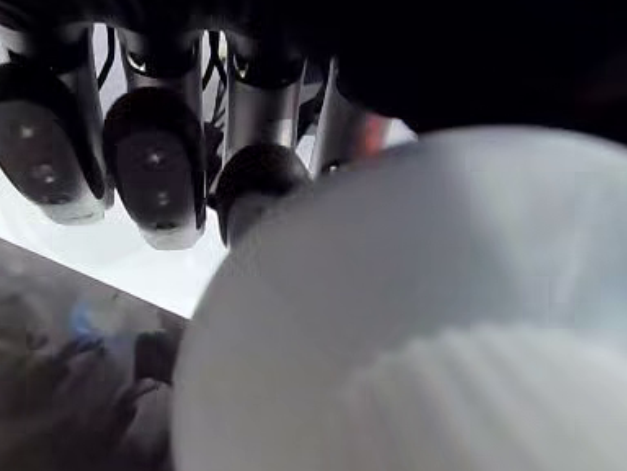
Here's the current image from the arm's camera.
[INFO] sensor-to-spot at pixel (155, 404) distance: 16cm
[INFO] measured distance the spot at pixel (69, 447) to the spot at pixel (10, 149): 8cm
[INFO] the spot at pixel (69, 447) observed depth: 12cm
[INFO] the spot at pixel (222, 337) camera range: 7cm
